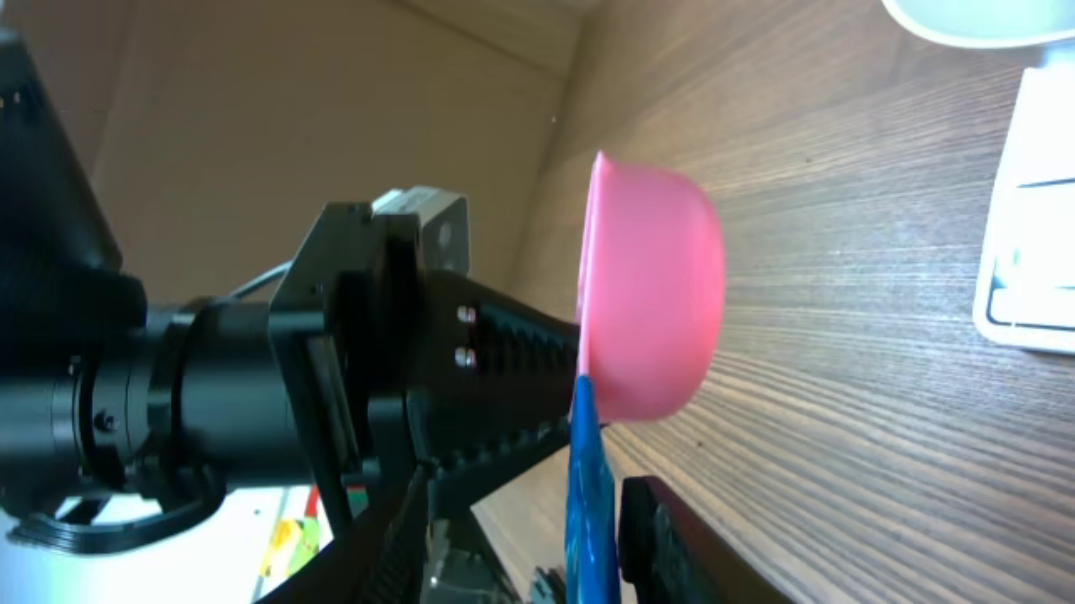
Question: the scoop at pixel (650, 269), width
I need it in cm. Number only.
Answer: 3.4

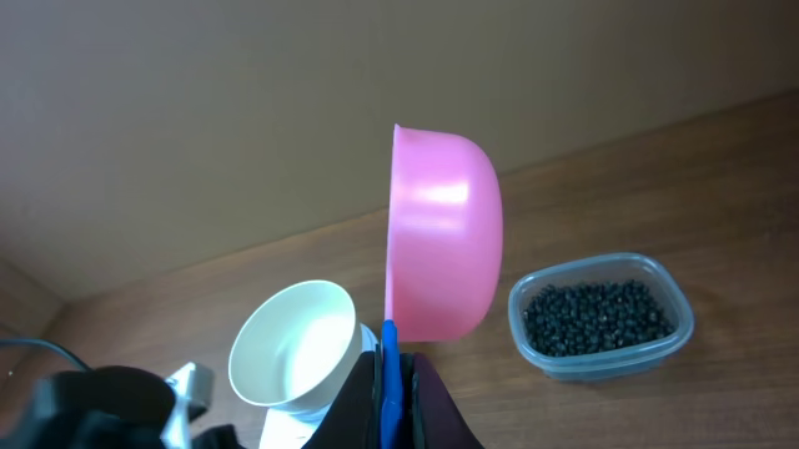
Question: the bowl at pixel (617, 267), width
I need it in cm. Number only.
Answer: 16.2

